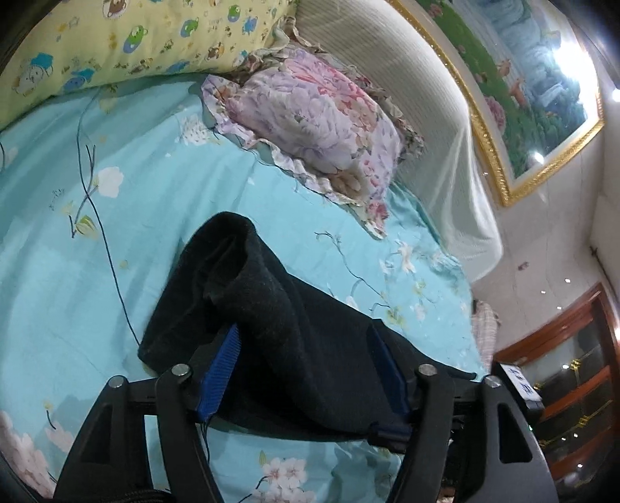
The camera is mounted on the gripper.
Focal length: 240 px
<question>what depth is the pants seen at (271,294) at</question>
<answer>11.2 centimeters</answer>
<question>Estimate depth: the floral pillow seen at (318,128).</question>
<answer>35.1 centimeters</answer>
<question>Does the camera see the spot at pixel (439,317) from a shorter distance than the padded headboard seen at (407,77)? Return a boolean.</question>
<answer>false</answer>
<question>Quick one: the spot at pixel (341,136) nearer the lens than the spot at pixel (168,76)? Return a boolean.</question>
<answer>false</answer>
